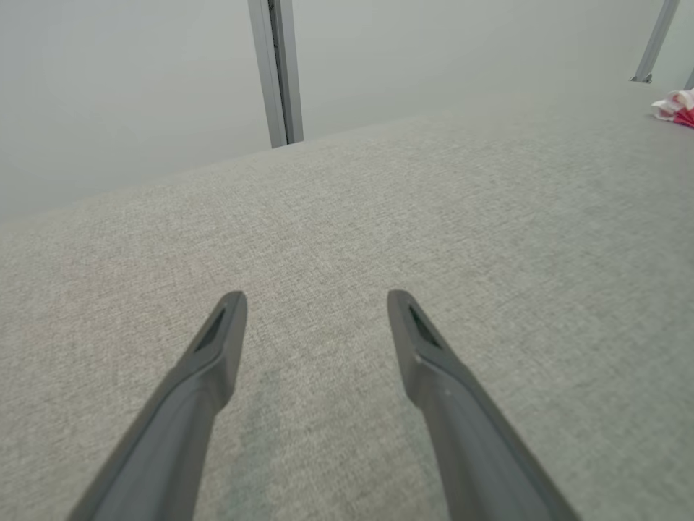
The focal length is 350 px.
<question>Camera-to-point (458, 223) range? Tell me briefly.</question>
<answer>Depth: 19.1 centimeters.</answer>
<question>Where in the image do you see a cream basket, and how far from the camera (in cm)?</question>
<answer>This photo doesn't show any cream basket.</answer>
<question>Find a grey upright post. Give the pixel, then the depth in cm.</question>
<answer>(270, 71), 55.5 centimeters</answer>
